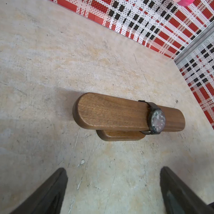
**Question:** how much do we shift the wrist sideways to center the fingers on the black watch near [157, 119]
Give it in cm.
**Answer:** right by 8.1

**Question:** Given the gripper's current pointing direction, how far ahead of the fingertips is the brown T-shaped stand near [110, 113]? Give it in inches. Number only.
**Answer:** 3.6

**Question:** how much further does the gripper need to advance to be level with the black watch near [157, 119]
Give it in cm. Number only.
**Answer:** 12.3

